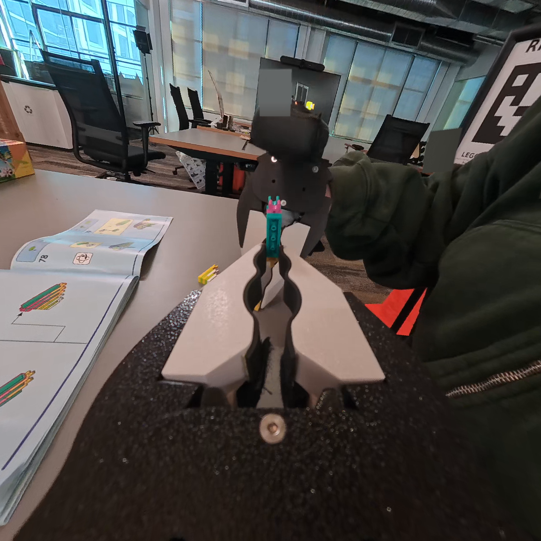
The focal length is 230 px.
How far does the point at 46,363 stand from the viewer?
6.54 inches

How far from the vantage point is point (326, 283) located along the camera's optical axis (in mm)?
101

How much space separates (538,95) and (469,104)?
6.25 meters

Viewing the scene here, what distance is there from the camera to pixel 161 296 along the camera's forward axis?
0.25 metres

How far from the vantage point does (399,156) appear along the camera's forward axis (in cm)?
242.8

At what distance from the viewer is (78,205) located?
1.308 feet

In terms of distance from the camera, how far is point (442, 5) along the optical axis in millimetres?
3496

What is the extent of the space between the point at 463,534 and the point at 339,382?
1.22 inches

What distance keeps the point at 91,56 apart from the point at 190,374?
6579 millimetres

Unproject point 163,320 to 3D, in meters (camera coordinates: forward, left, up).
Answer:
(0.081, 0.038, -0.018)

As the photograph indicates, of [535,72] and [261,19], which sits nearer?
[535,72]

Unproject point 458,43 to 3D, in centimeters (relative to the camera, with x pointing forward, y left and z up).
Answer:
(429.8, -356.2, 430.3)

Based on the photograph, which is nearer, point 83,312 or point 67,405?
point 67,405

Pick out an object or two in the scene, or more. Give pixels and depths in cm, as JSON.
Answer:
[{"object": "open booklet", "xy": [58, 293], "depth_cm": 21.7}, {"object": "table", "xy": [87, 202], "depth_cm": 41.8}]

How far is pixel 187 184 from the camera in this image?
2.92 m

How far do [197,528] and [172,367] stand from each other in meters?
0.04

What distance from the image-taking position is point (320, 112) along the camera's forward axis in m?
4.51
